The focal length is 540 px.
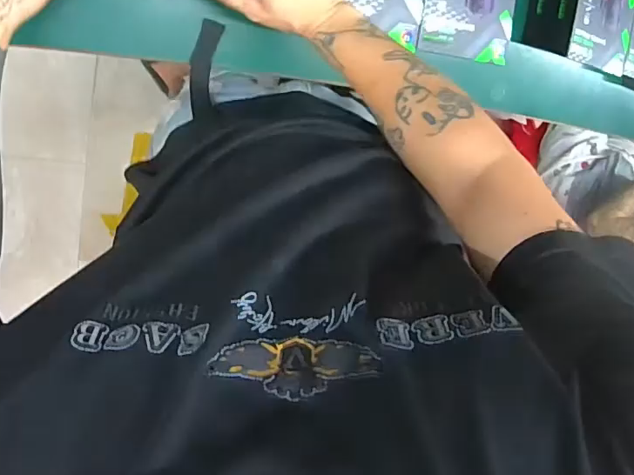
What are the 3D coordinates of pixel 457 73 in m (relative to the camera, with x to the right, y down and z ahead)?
(0.206, -0.217, 0.711)

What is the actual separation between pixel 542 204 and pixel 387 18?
12.99 inches

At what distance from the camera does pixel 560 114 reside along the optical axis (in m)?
0.86

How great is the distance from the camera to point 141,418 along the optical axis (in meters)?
0.22

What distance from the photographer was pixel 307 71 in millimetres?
695

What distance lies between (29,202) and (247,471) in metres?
1.31

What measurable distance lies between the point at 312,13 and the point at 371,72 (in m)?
0.09

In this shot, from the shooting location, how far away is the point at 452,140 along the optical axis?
398 millimetres

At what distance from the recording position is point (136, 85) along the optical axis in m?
1.09

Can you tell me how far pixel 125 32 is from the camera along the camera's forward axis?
50.4 centimetres

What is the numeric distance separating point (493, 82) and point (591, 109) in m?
0.28

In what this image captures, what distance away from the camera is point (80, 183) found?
1247 millimetres

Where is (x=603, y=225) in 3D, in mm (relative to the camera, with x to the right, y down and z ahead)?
(587, 4, 972)

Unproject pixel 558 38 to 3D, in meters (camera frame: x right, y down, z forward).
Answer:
(0.348, -0.245, 0.647)

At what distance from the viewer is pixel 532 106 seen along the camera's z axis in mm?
820

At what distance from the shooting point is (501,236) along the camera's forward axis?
1.148ft
